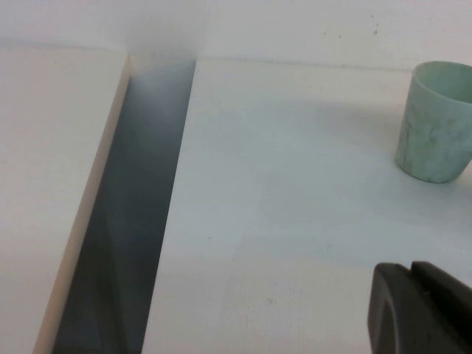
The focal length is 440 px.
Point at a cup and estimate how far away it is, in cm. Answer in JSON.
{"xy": [436, 122], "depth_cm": 36.9}
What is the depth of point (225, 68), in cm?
56.7
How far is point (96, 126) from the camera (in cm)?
44.7
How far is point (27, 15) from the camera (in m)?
0.557
